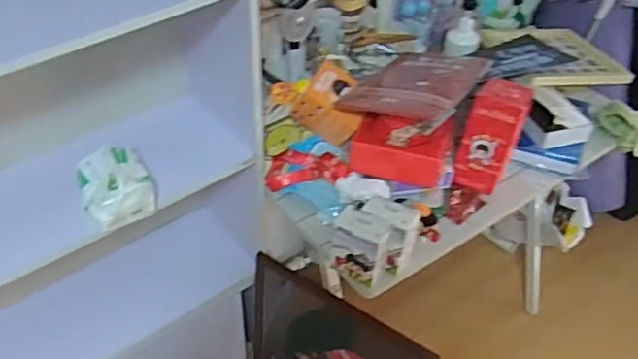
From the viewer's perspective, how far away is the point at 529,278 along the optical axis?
5.525ft

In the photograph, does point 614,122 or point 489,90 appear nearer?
point 489,90

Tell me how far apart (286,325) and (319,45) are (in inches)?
24.69

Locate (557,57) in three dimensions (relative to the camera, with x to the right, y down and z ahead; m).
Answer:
(0.473, -0.243, 1.232)

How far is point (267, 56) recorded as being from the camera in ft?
4.003

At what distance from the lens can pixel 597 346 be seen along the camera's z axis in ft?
5.693

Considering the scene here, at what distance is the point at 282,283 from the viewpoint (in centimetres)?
131.6

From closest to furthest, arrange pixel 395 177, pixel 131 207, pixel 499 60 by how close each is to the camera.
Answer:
pixel 131 207, pixel 395 177, pixel 499 60

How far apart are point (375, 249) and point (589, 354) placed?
3.729ft

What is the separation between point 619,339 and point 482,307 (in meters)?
0.365

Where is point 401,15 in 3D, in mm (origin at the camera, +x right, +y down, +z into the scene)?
(182, -368, 1356)

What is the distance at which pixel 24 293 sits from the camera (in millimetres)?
1160

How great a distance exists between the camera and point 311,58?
1.207 m

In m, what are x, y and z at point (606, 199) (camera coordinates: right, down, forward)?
(0.819, 0.058, 1.775)

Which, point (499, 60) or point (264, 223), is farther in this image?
point (264, 223)

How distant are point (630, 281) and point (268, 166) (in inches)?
47.61

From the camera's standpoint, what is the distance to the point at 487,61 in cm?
121.0

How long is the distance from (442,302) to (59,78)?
130.0 cm

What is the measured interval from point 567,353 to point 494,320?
0.210 meters

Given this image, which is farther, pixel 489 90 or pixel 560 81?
pixel 560 81

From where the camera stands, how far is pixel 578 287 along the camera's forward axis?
5.899 feet

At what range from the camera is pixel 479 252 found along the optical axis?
1.874m

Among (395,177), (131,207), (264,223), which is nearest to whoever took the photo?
(131,207)
